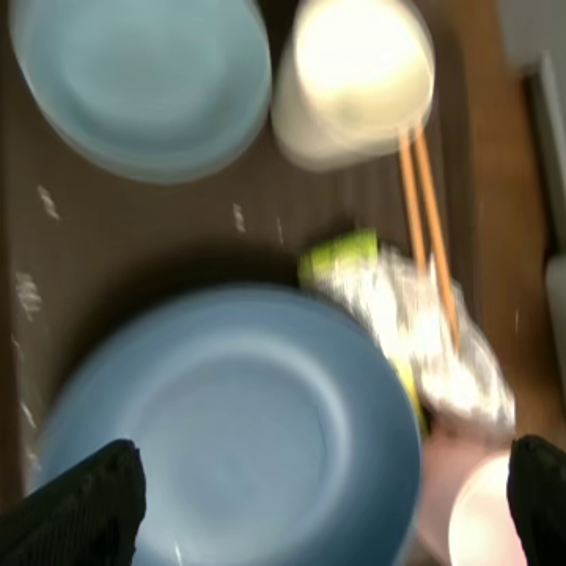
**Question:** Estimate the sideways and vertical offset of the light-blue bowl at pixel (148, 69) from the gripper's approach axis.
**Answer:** 9.8 cm to the left, 5.4 cm up

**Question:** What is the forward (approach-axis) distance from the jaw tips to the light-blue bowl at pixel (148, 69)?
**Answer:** roughly 24.3 cm

